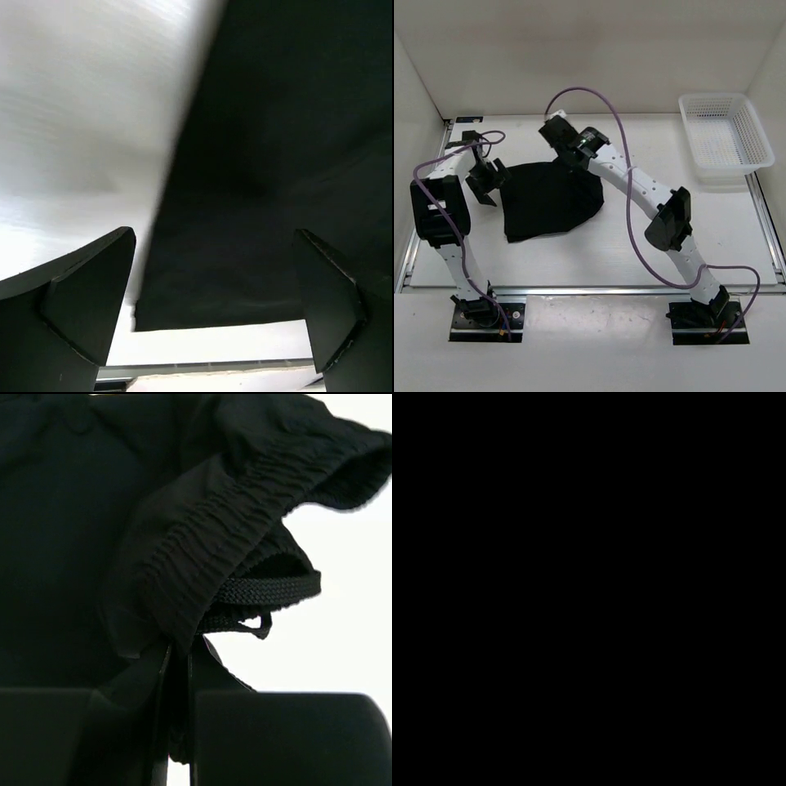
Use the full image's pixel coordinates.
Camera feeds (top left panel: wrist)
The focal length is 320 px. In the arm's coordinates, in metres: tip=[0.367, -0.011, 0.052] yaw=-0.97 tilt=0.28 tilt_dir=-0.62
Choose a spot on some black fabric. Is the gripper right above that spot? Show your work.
Black fabric: pixel (311, 164)
Spot straight below the gripper: (196, 183)
Offset right in the picture ≈ 0.066 m
Offset up in the picture ≈ 0.003 m
Picture right, in the arm's axes = (cos(yaw), sin(yaw)) = (cos(-0.97), sin(-0.97)) = (0.565, -0.825)
Picture up, in the arm's axes = (-sin(yaw), cos(yaw)) = (0.825, 0.565)
Move = offset right × picture right + offset up × picture up = 0.066 × (0.565, -0.825) + 0.003 × (0.825, 0.565) = (0.040, -0.053) m
New position = tip + move = (0.367, -0.011) + (0.040, -0.053) = (0.407, -0.064) m
Distance to move = √(0.040² + (-0.053)²) = 0.066 m
Lined up (within 0.02 m)? 0.066 ≥ 0.02, so no
